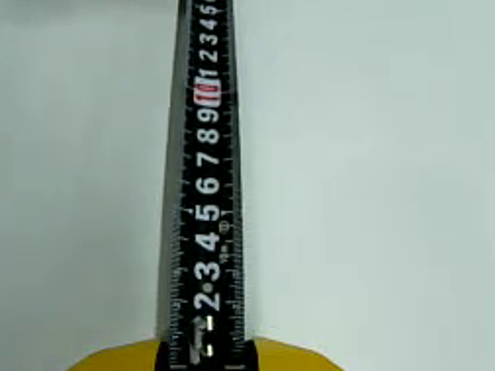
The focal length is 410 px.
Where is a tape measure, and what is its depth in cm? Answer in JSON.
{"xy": [208, 258], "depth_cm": 12.8}
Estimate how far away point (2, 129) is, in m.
0.171
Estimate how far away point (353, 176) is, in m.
0.158
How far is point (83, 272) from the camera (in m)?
0.139
